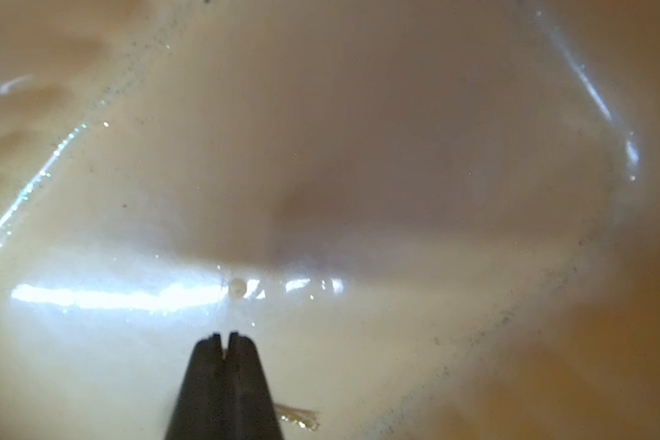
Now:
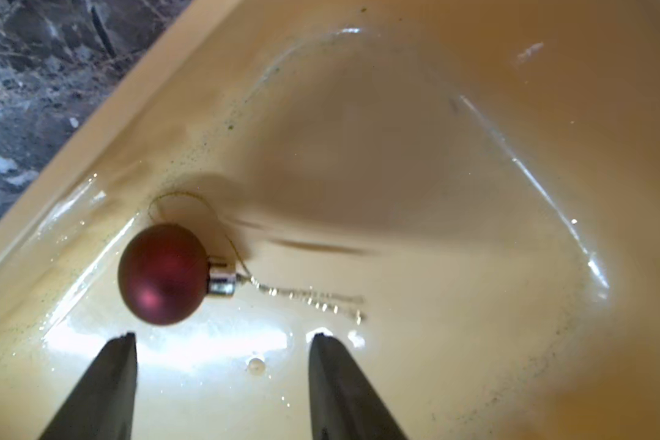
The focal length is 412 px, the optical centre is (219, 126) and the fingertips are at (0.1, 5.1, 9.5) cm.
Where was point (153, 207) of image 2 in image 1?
[114, 104]
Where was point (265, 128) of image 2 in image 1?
[249, 3]
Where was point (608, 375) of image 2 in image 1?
[636, 286]
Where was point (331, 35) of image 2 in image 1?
out of view
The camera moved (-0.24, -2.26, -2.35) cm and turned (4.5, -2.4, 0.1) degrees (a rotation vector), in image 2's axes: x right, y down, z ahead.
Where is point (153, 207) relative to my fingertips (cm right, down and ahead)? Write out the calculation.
Same point in image 1: (114, 104)
Lens distortion: small
Without the rotation = (114, 104) rotated by (-4.5, 2.4, -0.1) degrees = (132, 137)
Shift in y = 137 − 207 = -70 px
Pixels from centre = 137 − 126 = 11 px
Depth = (focal length × move down − pixels from centre × move ahead) ÷ shift = (412 × (-2.26) − 11 × (-2.35)) ÷ (-70) = (-931.12 − (-25.85)) ÷ (-70) = -905.27 ÷ (-70) = 12.9 cm
Right of the camera = (x − centre x) × depth ÷ focal length = (153 − 219) × 12.9 ÷ 412 = -2.1 cm
Down from the camera = (y − centre y) × depth ÷ focal length = (207 − 126) × 12.9 ÷ 412 = 2.5 cm
From the fingertips = (right, down, depth) − fingertips = (-2.1, 2.5, 12.9) − (0.1, 5.1, 9.5) = (-2.2, -2.6, 3.4) cm
Between the fingers? no
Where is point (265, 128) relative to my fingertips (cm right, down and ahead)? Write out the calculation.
Same point in image 1: (249, 3)
Lens distortion: small
Without the rotation = (249, 3) rotated by (-4.5, 2.4, -0.1) degrees = (265, 37)
Shift in y = 37 − 128 = -91 px
Pixels from centre = 37 − 126 = -89 px
Depth = (focal length × move down − pixels from centre × move ahead) ÷ shift = (412 × (-2.26) − (-89) × (-2.35)) ÷ (-91) = (-931.12 − 209.15) ÷ (-91) = -1140.27 ÷ (-91) = 12.5 cm
Right of the camera = (x − centre x) × depth ÷ focal length = (265 − 219) × 12.5 ÷ 412 = 1.4 cm
Down from the camera = (y − centre y) × depth ÷ focal length = (128 − 126) × 12.5 ÷ 412 = 0.1 cm
From the fingertips = (right, down, depth) − fingertips = (1.4, 0.1, 12.5) − (0.1, 5.1, 9.5) = (1.3, -5.0, 3.0) cm
Between the fingers? no
